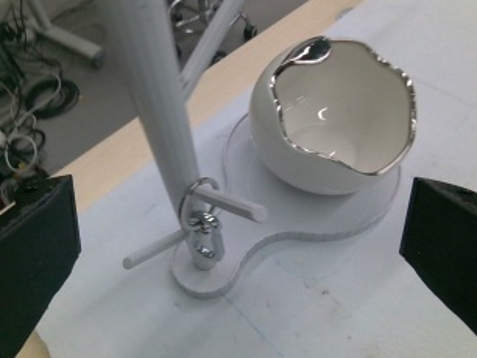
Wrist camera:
The true width of the white egg-shaped bowl seen at (x=332, y=106) is 12.3 cm.
